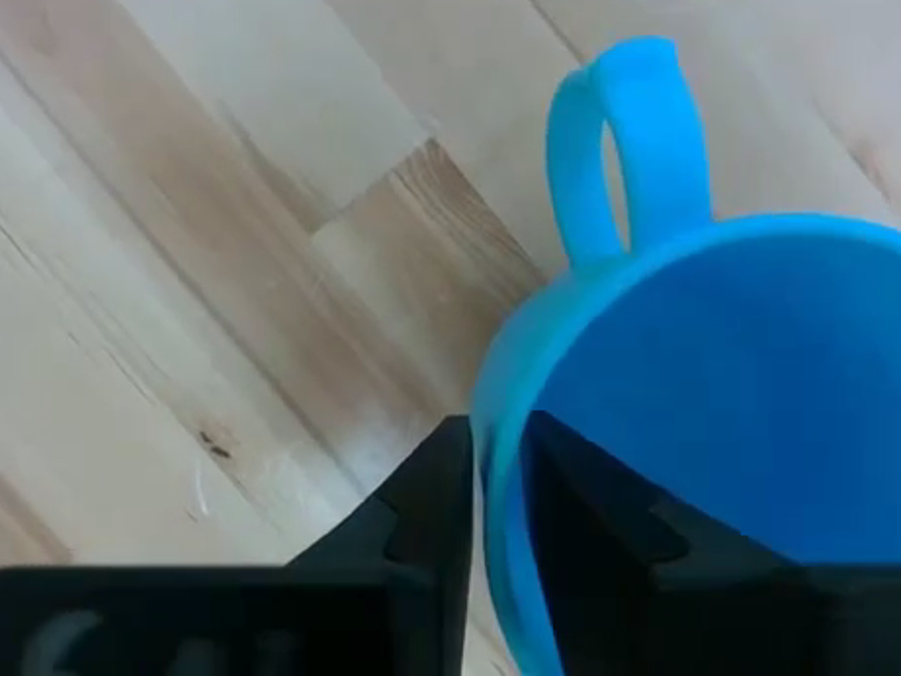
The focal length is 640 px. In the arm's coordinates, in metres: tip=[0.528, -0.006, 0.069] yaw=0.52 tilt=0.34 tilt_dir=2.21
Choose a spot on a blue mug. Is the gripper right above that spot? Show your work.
Blue mug: pixel (741, 422)
Spot straight below the gripper: (482, 397)
Offset right in the image ≈ 0.063 m
Offset up in the image ≈ -0.004 m
Image right, in the arm's axes = (cos(yaw), sin(yaw)) = (cos(0.52), sin(0.52)) = (0.868, 0.497)
Image up, in the arm's axes = (-sin(yaw), cos(yaw)) = (-0.497, 0.868)
Move = offset right × image right + offset up × image up = 0.063 × (0.868, 0.497) + (-0.004) × (-0.497, 0.868) = (0.057, 0.028) m
New position = tip + move = (0.528, -0.006) + (0.057, 0.028) = (0.585, 0.022) m
Distance to move = √(0.057² + 0.028²) = 0.064 m
Lined up (within 0.02 m)? 0.064 ≥ 0.02, so no
